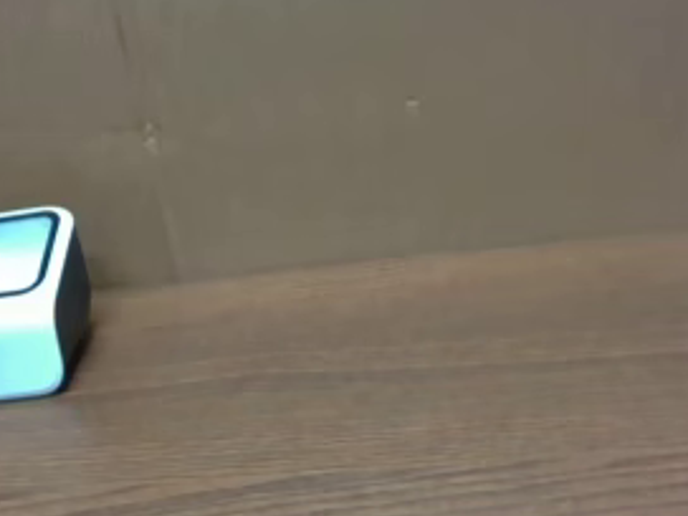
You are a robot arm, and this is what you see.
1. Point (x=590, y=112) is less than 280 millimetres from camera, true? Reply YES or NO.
NO
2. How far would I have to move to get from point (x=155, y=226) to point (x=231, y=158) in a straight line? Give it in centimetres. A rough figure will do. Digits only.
8
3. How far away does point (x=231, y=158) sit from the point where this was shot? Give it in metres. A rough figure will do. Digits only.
0.61
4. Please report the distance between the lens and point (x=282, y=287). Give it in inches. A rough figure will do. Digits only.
24
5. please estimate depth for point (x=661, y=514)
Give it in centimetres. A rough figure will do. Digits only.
35
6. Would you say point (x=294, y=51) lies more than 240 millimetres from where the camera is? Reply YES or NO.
YES
